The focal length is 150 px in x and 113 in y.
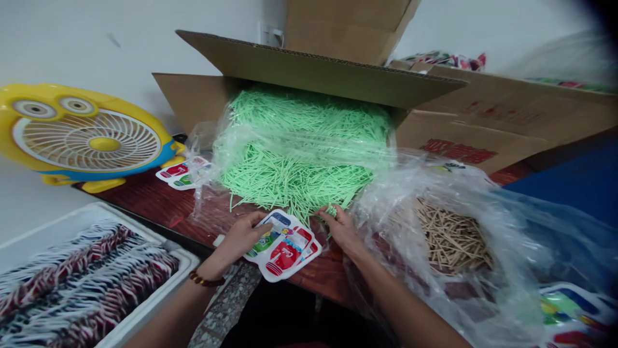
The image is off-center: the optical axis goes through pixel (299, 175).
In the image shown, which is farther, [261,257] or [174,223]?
[174,223]

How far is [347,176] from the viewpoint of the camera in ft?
1.516

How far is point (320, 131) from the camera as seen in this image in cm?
46.1

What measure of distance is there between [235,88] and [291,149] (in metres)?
0.273

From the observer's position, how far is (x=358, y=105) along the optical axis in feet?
1.612

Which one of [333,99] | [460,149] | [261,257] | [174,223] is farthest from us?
[460,149]

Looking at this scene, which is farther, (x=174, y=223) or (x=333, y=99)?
(x=333, y=99)

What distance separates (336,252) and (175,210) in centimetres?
41.5

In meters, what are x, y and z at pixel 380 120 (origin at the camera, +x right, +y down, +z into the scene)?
(0.258, -0.231, 0.483)

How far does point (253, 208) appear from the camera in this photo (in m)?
0.398

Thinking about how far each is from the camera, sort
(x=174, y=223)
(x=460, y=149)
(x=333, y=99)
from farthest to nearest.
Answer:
(x=460, y=149) > (x=333, y=99) > (x=174, y=223)

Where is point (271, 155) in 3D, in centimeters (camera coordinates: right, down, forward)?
(-8.2, -7.7, 45.1)

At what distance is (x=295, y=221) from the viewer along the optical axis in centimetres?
37.1

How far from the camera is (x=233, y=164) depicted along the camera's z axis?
45.3cm

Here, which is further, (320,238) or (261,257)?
(320,238)

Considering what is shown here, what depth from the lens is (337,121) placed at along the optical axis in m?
0.467

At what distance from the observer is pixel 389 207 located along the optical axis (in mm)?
368

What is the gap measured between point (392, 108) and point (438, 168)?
0.302m

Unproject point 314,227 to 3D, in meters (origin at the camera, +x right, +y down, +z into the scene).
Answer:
(0.039, 0.176, 0.383)

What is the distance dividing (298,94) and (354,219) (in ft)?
1.745

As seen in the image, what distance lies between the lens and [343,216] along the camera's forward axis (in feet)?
1.096

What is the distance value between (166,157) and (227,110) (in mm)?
254

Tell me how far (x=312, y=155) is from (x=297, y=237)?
0.919 ft
